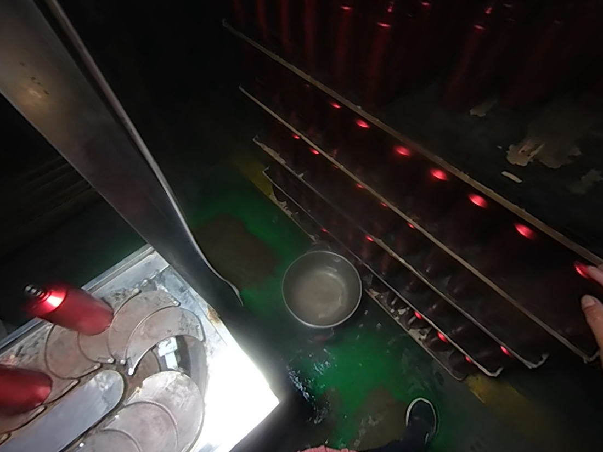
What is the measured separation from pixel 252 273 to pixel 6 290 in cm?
115.9

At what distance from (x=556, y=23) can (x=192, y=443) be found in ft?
3.443

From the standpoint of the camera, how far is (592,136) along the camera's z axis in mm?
570

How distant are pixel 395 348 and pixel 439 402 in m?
0.271

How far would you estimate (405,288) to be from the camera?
3.822 feet

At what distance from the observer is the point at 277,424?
3.964ft

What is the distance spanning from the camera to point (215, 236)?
1.695 m

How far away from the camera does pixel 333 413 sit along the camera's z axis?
1.218 m

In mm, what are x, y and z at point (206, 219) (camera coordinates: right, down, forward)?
(-535, -39, 1713)

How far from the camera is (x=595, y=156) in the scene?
0.554 m

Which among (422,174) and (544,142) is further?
(422,174)

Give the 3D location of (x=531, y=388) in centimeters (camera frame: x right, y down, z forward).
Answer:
(83.6, 59.1, 111.3)

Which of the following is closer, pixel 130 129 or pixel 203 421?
pixel 130 129

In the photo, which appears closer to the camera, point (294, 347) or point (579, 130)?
point (579, 130)

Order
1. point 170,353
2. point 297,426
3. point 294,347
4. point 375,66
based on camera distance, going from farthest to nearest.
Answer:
point 294,347 > point 297,426 > point 170,353 > point 375,66

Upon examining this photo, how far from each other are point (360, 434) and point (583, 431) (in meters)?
0.700

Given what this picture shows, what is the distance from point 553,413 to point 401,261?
2.476 ft

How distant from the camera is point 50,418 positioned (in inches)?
25.25

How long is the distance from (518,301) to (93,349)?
0.959 metres

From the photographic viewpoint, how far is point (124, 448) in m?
0.617

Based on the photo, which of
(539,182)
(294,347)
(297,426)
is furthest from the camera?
(294,347)

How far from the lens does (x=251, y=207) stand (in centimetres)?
175.1

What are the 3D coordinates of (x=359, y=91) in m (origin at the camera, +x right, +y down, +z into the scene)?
(0.124, -0.290, 0.657)
